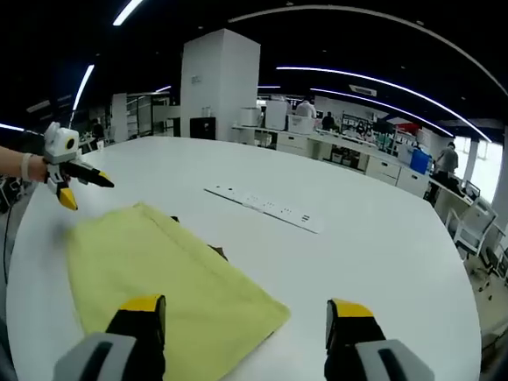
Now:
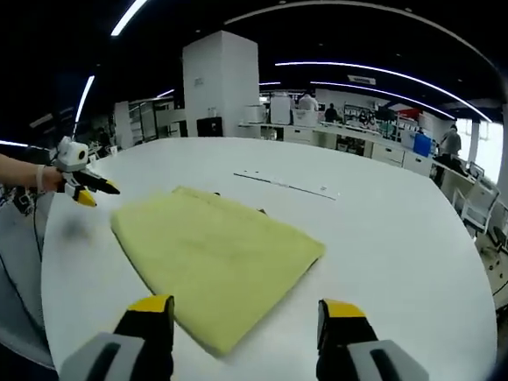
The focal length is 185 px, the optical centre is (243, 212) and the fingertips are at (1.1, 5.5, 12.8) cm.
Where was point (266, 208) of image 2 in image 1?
[226, 246]
